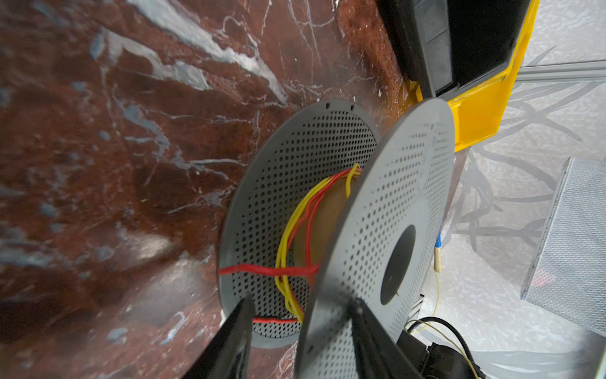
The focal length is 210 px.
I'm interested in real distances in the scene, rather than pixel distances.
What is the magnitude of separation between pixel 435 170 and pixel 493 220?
72.5 centimetres

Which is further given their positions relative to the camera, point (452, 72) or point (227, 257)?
point (452, 72)

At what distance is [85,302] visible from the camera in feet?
0.269

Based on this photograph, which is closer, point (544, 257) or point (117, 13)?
point (117, 13)

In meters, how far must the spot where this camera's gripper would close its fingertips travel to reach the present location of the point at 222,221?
0.059

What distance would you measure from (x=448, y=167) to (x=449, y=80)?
8.7 centimetres

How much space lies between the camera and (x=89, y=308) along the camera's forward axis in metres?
0.084

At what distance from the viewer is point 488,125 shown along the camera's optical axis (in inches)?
11.22

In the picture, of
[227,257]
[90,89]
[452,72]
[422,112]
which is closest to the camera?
[90,89]

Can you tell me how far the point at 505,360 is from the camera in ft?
1.919

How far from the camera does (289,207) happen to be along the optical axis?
0.146m

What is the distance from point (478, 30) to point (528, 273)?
0.619 meters

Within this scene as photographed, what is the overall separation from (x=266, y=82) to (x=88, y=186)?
86 mm

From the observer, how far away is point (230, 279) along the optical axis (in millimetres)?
127

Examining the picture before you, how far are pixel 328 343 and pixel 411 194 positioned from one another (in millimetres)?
82

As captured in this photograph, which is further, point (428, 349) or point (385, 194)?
point (428, 349)

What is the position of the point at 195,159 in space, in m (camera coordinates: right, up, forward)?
(-0.049, 0.013, 0.098)

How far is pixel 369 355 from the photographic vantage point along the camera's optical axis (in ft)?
0.227

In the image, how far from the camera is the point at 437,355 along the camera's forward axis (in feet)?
1.324

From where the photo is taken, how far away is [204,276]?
116 millimetres

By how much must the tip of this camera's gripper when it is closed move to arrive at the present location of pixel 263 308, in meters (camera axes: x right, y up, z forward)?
(-0.027, -0.030, 0.059)

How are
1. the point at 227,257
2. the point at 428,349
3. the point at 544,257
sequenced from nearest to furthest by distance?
the point at 227,257 → the point at 428,349 → the point at 544,257

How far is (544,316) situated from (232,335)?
2.813 feet

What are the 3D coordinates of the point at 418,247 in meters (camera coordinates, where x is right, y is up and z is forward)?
(0.094, -0.044, 0.172)

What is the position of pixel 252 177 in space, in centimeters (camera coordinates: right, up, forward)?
(-2.8, 0.6, 11.9)

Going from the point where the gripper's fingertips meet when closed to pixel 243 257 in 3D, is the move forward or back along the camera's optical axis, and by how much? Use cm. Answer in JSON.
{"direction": "forward", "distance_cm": 3.3}

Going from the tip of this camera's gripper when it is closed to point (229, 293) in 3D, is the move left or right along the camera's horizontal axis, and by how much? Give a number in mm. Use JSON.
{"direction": "left", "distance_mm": 43}
